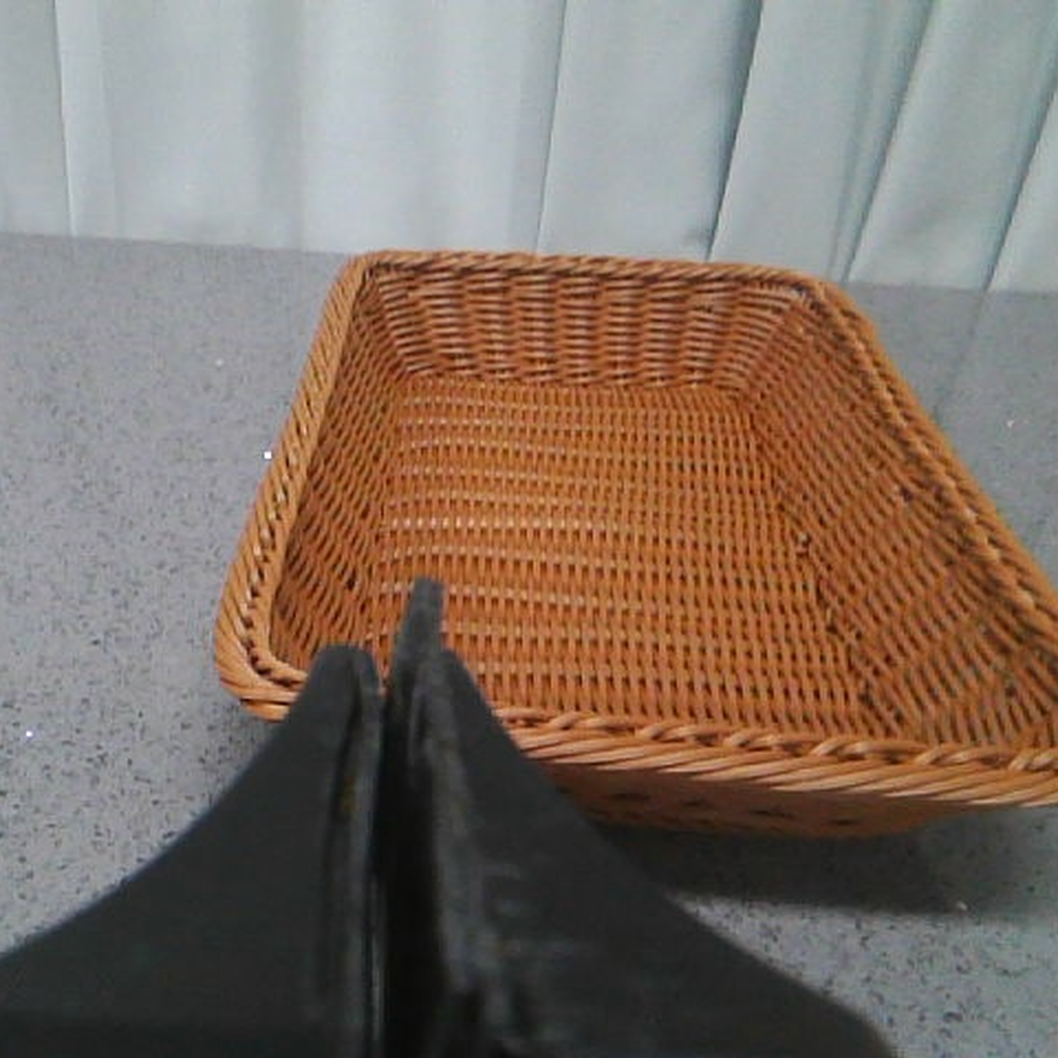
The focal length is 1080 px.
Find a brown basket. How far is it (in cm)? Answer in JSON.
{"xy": [746, 605], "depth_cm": 40.9}
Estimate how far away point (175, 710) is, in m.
0.361
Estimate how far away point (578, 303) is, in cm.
54.6
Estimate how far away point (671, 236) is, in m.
0.714
